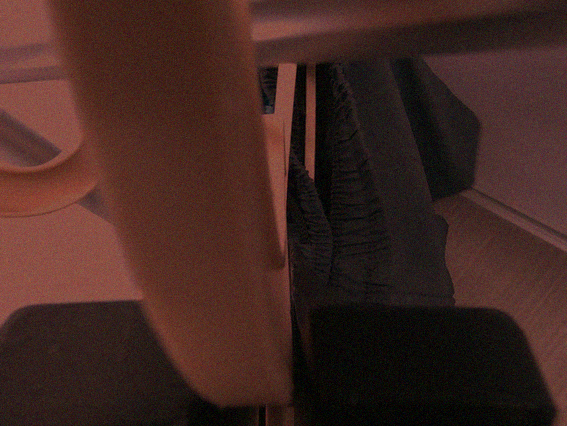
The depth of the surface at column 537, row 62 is 376 mm.
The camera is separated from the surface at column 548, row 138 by 434 mm.
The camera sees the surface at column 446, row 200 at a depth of 608 mm.
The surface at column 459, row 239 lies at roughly 562 mm from the camera.
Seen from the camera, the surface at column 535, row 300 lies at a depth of 475 mm.
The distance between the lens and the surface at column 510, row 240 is 529 mm.
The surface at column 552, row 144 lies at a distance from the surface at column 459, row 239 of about 190 mm.
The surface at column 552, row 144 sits 435 mm from the camera.
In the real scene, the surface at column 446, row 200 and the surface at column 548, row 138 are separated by 194 mm, point to point.
